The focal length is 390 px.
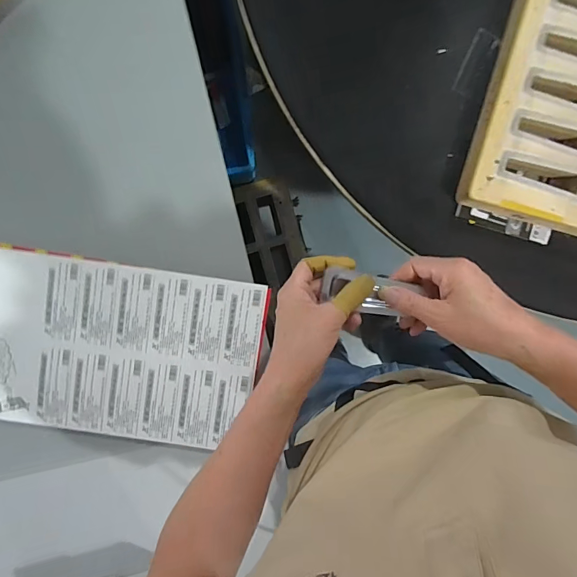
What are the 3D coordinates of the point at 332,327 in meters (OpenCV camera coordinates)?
(0.038, 0.036, 0.362)

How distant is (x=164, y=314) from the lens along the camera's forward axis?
0.516m

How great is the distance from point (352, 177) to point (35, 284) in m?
0.439

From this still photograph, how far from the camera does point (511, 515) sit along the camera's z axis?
0.212 meters

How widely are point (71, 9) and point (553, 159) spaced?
1.977 ft

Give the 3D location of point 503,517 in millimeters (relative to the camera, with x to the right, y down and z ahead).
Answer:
(112, 121, 213)

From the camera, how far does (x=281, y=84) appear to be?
0.507m

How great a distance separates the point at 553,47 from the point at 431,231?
241 mm

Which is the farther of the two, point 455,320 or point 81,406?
point 81,406

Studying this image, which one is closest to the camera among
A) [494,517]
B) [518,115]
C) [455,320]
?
[494,517]

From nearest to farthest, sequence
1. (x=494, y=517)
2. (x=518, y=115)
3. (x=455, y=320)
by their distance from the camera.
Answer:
(x=494, y=517) → (x=455, y=320) → (x=518, y=115)

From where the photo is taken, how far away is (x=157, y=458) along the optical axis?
0.951 m

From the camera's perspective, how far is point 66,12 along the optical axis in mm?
464

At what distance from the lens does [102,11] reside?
0.483 metres

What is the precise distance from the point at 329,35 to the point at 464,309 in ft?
1.249

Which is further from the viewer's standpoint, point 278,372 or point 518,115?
point 518,115

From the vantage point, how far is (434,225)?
520 mm

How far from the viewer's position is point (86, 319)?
511mm

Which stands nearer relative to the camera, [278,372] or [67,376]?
[278,372]

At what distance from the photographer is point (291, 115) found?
20.09 inches

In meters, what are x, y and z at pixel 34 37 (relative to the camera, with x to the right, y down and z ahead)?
(-0.307, -0.300, 0.460)

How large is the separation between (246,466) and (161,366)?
223mm

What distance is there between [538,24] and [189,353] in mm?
575
